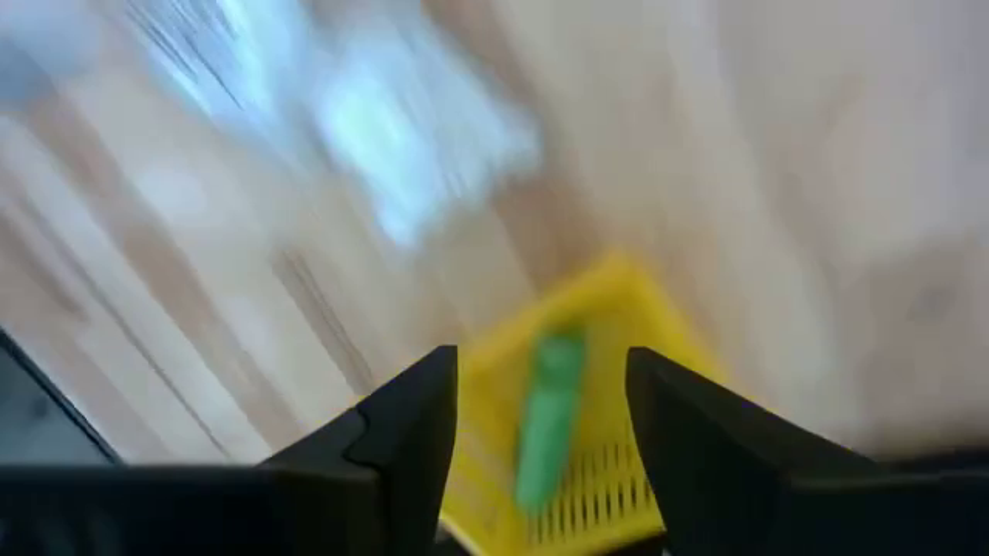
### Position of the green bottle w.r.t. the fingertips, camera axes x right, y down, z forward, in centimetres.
(2.1, 1.5, 13.0)

